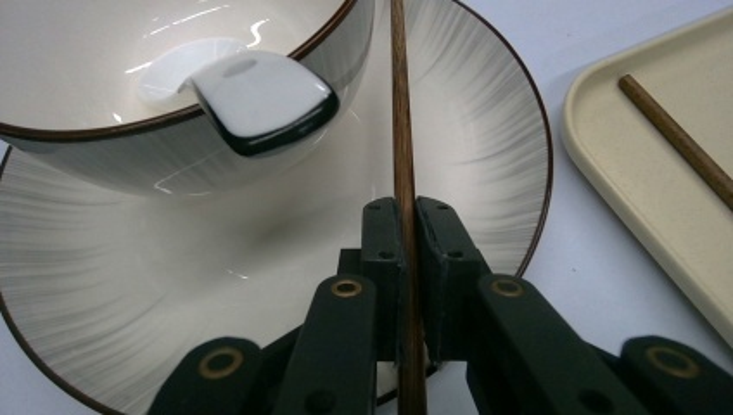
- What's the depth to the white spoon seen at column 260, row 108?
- 5 centimetres
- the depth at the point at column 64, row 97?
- 12 centimetres
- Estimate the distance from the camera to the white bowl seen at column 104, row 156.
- 8 centimetres
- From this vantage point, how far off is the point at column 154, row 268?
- 13 centimetres
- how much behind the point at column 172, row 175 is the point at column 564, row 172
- 5 centimetres
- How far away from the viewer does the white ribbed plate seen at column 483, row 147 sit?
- 14 centimetres
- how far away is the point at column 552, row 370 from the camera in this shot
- 5 centimetres
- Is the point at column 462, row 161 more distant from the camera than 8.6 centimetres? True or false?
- true
